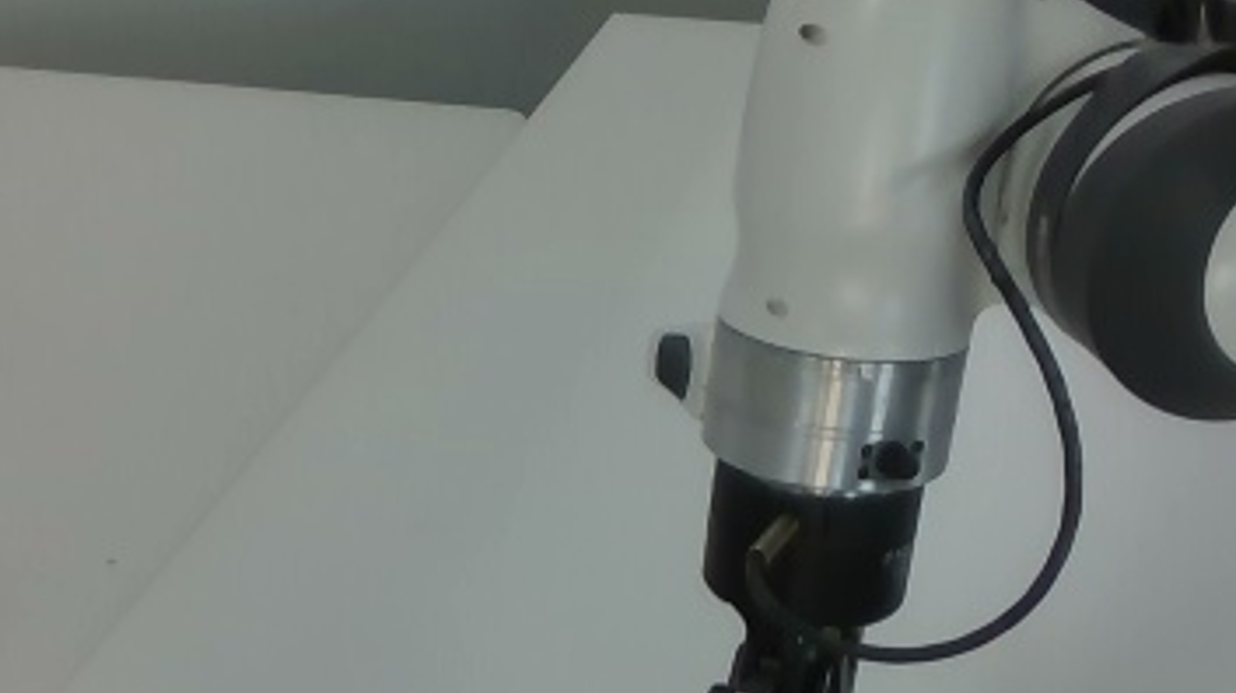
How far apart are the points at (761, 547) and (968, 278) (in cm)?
11.4
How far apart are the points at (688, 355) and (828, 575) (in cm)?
9.9
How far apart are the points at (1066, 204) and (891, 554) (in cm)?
13.8
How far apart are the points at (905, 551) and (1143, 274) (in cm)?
15.3
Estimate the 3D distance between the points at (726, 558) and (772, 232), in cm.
11.9
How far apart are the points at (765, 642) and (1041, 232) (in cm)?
16.9
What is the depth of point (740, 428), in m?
0.72
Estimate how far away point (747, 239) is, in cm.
71.2
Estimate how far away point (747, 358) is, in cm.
71.5
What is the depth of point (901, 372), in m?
0.70
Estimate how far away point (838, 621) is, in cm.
74.5
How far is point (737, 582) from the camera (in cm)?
75.1
